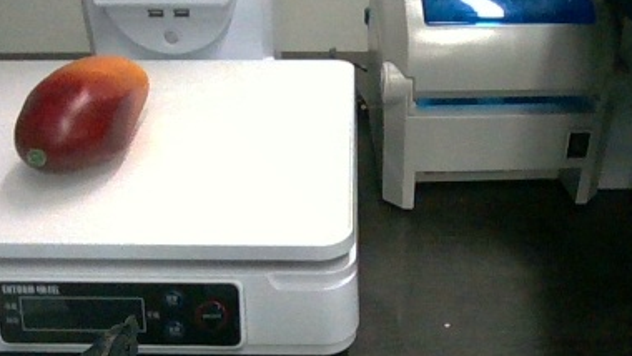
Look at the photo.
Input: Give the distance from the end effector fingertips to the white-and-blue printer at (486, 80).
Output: 409 mm
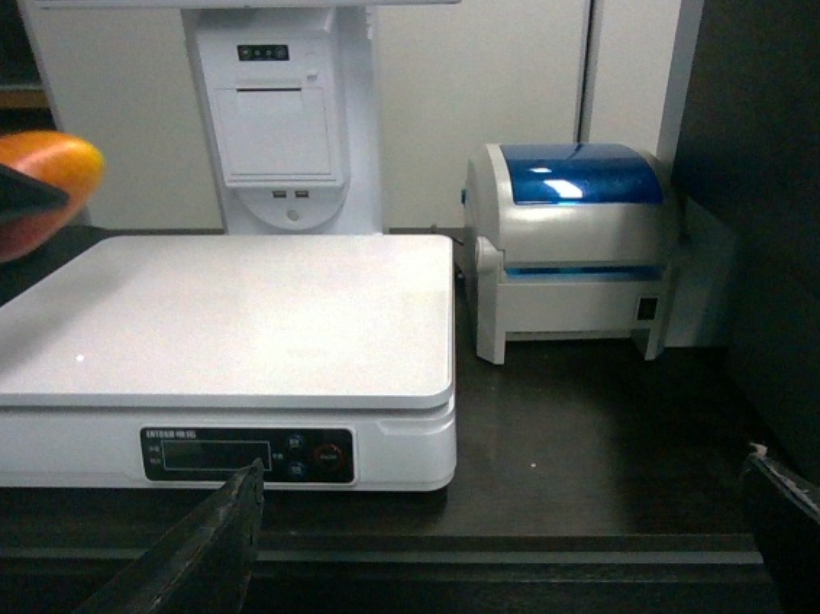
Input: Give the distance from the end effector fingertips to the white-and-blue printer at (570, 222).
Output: 410 mm
